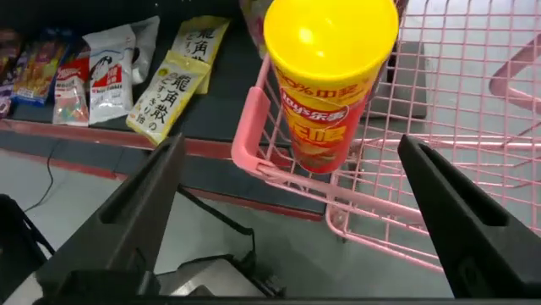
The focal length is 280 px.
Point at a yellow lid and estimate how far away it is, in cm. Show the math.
Position in the image: (330, 36)
Opposite edges: (265, 40), (395, 40)
Size in the image = 395 - 265 = 130 px
Actual size ≈ 6.3 cm
Distance = focal length * actual size / size in the image = 280 * 6.3 / 130 = 13.6 cm
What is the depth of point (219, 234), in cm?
99.1
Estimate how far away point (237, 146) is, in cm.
23.6
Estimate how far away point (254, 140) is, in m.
0.251
